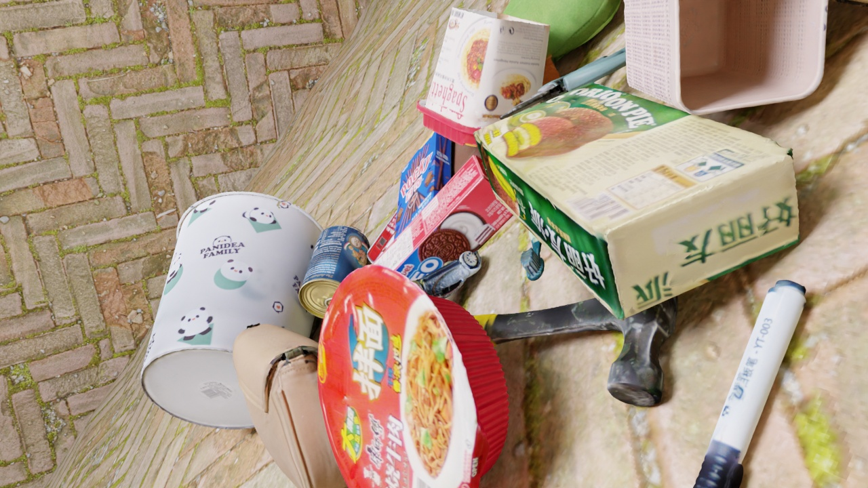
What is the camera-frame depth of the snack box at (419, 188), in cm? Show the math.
Edges: (437, 133), (394, 238)
Real span across the line of sight ≈ 13.5 cm
Apparent span = √((437 − 394)² + (238 − 133)²) = 113 px
Focal length ≈ 620 px
Depth = focal length × real span ÷ apparent span = 620 × 13.5 ÷ 113 = 74.1 cm
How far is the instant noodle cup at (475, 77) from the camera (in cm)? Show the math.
Edges: (508, 15), (461, 144)
Real span across the line of sight ≈ 14.2 cm
Apparent span = √((508 − 461)² + (144 − 15)²) = 137 px
Depth = focal length × real span ÷ apparent span = 620 × 14.2 ÷ 137 = 64.3 cm
